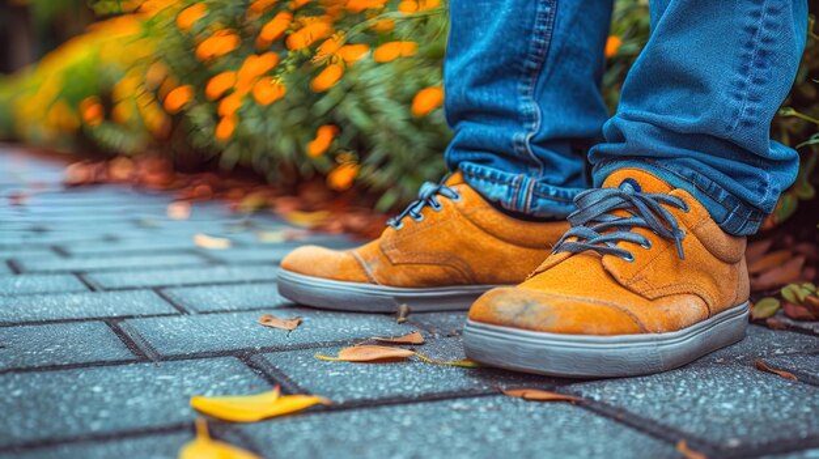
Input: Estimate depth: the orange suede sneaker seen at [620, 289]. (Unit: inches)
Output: Maybe 39.4 inches.
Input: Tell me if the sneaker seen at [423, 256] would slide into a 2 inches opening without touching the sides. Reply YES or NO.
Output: NO.
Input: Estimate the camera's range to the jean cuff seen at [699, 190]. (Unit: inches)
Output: The depth is 41.0 inches.
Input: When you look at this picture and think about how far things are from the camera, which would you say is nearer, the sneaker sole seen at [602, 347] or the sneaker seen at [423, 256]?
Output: Should be the sneaker sole.
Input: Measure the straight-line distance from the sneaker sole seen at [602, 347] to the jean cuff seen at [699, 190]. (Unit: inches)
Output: 6.4 inches or so.
